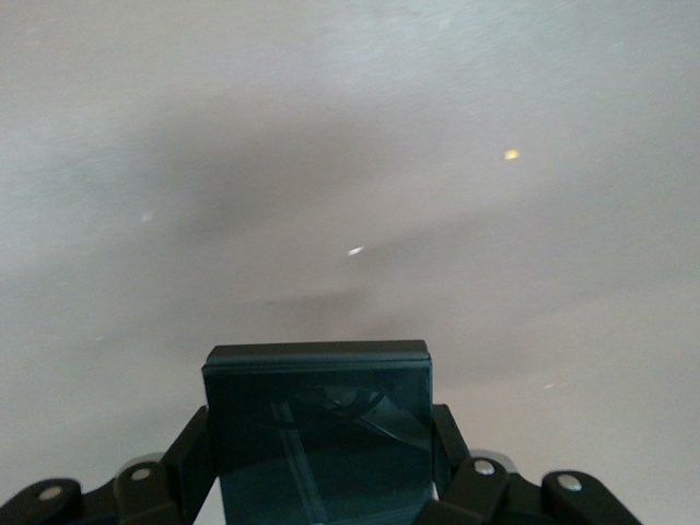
For this photo, is pixel x=261, y=252 or the black glossy phone at pixel x=318, y=421 closer to the camera? Tell me briefly.
The black glossy phone at pixel x=318, y=421, I think.
Which has the lower depth value, pixel x=45, y=91 or pixel x=583, y=275? Tell me briefly.
Pixel x=45, y=91, it seems.
What's the length of the vector from pixel x=583, y=275 to pixel x=666, y=302 in cm? Round it. Tell me briefly.
Looks like 5 cm.
Work out which of pixel x=590, y=123 and pixel x=292, y=338 is closer to the camera. Tell me briefly.
Pixel x=590, y=123, I think.
Which would the camera see as farther away: pixel x=634, y=446 or pixel x=666, y=302? Tell me briefly.
Pixel x=634, y=446 is deeper.
Using depth, how far is the black glossy phone at pixel x=318, y=421 from pixel x=590, y=123 in cm? Round it. Tell me briefly.
Just about 17 cm.
